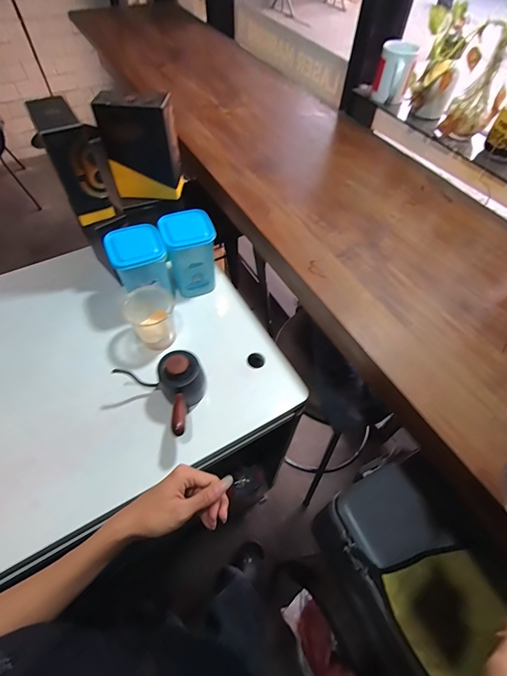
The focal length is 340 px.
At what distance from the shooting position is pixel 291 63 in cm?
110.3

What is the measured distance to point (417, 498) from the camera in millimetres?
596

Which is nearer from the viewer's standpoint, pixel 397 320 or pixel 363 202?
pixel 397 320

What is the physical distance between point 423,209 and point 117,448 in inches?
28.28

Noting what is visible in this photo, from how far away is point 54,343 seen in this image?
696mm

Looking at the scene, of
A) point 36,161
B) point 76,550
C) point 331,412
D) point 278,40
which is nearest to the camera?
point 76,550

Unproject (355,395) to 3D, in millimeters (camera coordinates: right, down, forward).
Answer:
(214, 120, 707)

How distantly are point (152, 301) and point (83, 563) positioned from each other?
1.346 ft

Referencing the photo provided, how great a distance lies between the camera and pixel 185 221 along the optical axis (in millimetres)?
638

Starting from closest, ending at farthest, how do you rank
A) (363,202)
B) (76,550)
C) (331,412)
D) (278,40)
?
1. (76,550)
2. (363,202)
3. (331,412)
4. (278,40)

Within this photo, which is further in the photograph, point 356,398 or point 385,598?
point 356,398

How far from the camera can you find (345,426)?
73.7 centimetres

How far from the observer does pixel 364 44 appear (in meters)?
0.761

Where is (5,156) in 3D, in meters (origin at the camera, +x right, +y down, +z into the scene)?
(-1.496, -1.094, 2.026)

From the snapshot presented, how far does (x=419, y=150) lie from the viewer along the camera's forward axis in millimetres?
822

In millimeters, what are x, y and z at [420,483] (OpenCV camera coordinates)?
(302, 263, 607)

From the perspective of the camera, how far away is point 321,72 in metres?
0.975

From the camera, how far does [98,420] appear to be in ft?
1.884

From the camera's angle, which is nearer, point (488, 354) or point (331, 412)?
point (488, 354)

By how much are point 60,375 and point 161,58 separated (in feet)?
3.083

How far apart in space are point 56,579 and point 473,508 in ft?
1.999

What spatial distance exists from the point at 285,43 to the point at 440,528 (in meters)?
1.386

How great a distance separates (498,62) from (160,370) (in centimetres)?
79.1
